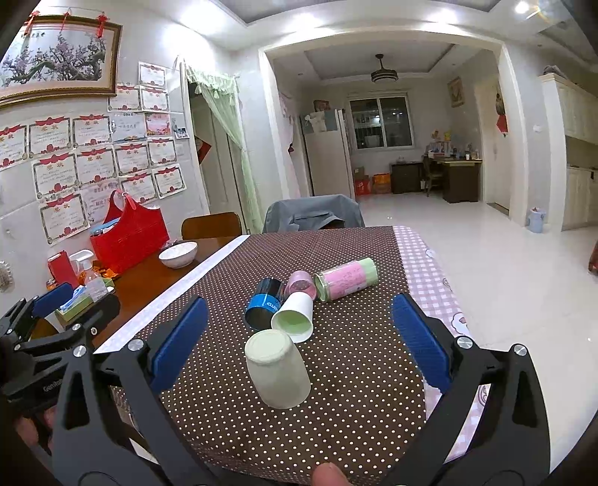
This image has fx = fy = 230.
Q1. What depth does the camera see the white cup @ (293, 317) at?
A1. 39 centimetres, roughly.

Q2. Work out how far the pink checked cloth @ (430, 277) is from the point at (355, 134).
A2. Just about 446 centimetres.

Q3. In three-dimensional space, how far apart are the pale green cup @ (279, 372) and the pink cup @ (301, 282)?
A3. Estimated: 26 centimetres.

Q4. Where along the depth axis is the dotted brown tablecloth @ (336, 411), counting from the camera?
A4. 23 centimetres.

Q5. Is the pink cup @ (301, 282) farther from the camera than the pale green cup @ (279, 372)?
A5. yes

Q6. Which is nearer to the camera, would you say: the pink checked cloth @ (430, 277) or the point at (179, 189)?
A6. It looks like the pink checked cloth @ (430, 277) is nearer.

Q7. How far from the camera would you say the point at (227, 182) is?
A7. Estimated at 254 centimetres.

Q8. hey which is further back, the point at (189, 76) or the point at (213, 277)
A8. That's the point at (189, 76).

